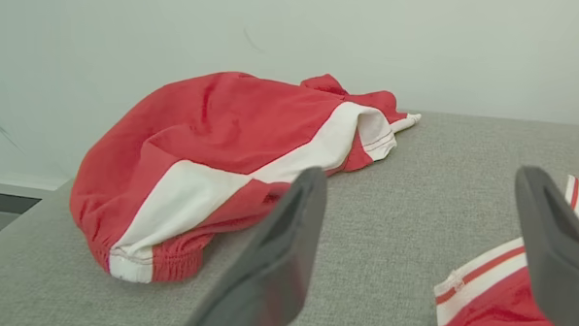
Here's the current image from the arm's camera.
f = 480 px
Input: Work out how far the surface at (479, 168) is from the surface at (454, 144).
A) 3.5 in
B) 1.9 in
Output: B
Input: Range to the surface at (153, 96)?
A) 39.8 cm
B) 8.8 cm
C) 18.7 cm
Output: A
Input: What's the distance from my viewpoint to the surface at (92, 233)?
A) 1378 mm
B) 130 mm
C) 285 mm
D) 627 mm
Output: C
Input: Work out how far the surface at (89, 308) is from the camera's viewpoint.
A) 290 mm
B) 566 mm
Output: A
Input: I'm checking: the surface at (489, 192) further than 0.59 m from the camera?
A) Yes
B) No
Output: B
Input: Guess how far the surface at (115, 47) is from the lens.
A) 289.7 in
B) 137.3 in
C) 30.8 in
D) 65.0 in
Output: C
